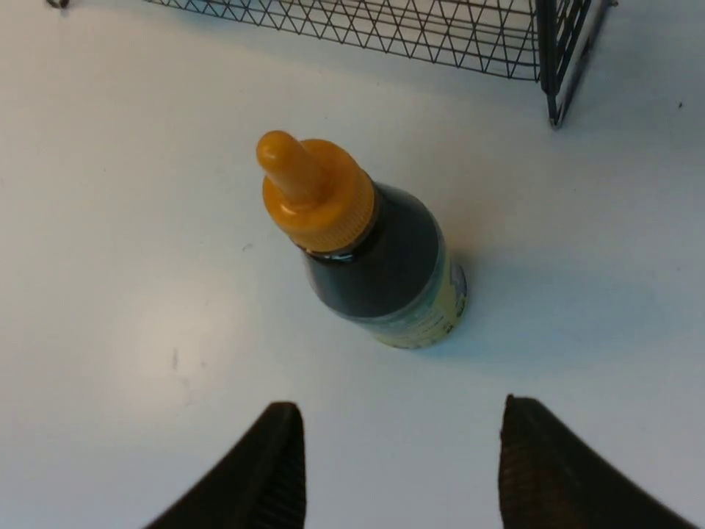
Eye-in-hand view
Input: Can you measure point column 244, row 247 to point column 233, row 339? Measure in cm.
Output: 6cm.
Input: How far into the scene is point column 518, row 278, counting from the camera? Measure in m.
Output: 0.35m.
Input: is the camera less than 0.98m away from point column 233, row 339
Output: Yes.
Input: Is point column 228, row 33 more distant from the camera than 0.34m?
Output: Yes.
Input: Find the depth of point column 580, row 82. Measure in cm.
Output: 37cm.
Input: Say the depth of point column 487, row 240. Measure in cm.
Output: 36cm.
